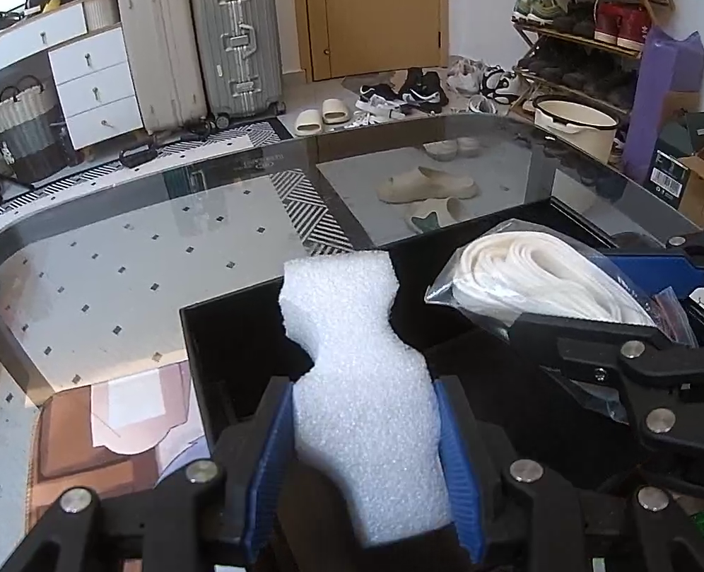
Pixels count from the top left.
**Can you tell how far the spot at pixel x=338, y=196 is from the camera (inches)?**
around 15 inches

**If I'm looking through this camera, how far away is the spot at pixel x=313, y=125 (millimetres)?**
around 1617 millimetres

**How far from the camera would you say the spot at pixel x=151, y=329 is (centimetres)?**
around 25 centimetres

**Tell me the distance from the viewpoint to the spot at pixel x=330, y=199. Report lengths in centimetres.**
around 38 centimetres

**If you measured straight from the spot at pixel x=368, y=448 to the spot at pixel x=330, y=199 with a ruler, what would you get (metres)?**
around 0.30 metres

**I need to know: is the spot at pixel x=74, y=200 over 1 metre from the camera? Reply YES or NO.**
NO

